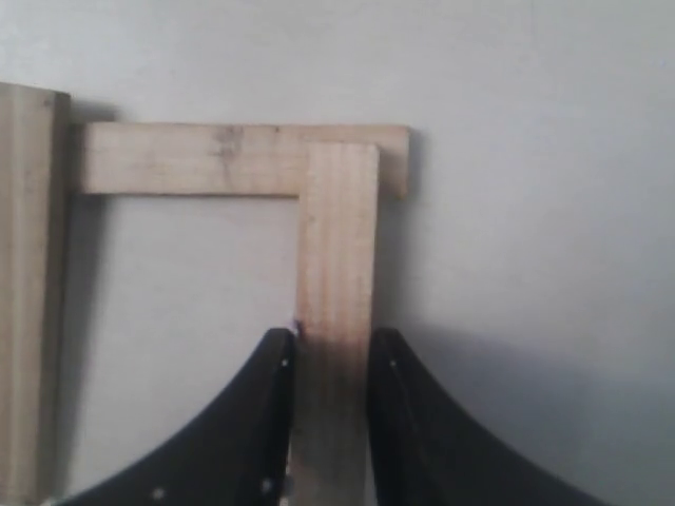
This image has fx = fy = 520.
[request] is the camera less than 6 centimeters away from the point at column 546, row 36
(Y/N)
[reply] N
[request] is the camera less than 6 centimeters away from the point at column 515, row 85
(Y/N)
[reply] N
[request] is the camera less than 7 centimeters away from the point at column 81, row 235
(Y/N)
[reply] N
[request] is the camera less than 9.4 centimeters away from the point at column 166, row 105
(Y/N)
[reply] N
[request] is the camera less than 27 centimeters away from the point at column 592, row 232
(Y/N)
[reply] Y
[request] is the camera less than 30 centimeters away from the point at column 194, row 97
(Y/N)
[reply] Y
